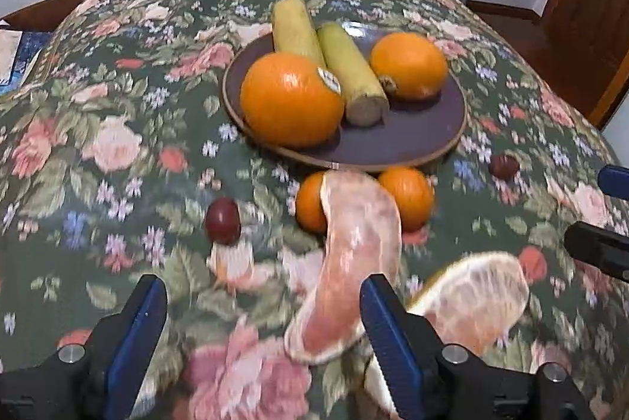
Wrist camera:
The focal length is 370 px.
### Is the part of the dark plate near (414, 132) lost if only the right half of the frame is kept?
no

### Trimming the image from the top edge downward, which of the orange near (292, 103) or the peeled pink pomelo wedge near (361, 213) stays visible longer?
the peeled pink pomelo wedge

